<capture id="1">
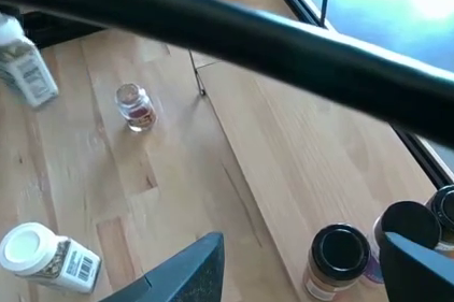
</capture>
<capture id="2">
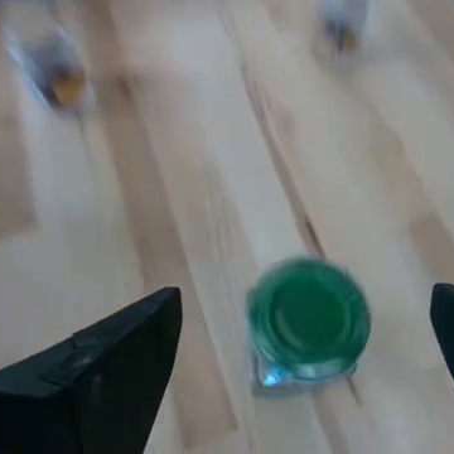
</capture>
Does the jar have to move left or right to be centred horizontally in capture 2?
left
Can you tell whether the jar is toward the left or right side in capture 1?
left
